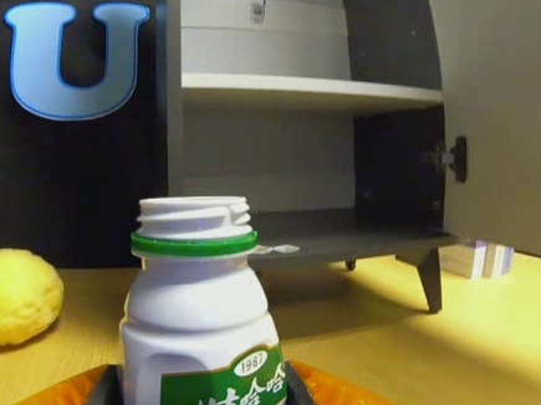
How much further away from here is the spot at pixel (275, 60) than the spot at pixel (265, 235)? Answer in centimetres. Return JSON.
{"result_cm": 17.4}
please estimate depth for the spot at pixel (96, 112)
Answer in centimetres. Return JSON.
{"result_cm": 72.9}
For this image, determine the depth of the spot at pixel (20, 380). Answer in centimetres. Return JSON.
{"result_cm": 31.7}
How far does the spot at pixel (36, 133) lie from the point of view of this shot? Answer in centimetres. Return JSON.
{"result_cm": 68.1}
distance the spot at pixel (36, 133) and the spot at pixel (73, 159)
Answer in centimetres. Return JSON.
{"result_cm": 10.0}
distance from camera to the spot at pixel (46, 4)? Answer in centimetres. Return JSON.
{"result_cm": 65.3}
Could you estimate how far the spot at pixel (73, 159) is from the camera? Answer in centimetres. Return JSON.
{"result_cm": 72.0}
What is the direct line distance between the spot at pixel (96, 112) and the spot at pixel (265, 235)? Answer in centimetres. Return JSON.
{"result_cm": 48.2}
